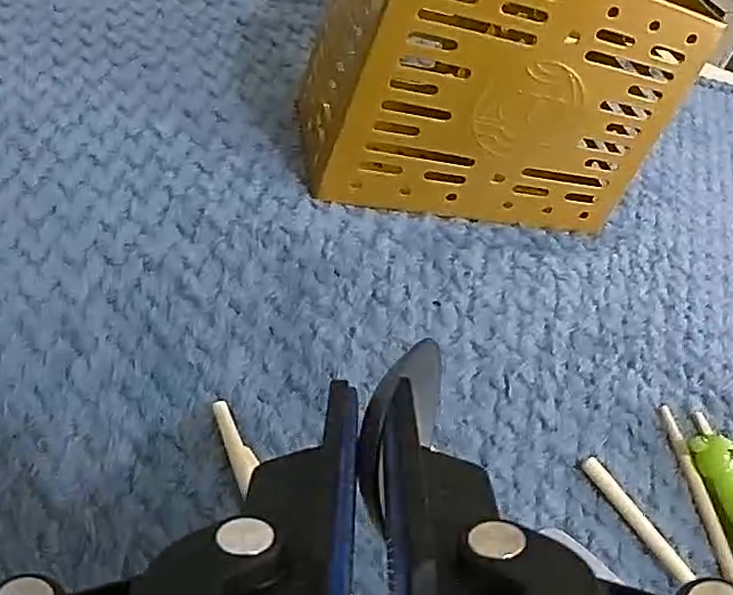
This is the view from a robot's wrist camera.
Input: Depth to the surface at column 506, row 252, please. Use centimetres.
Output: 31.5
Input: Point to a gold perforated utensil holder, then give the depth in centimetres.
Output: column 506, row 51, 25.3 cm
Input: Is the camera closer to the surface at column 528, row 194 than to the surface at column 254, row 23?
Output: yes
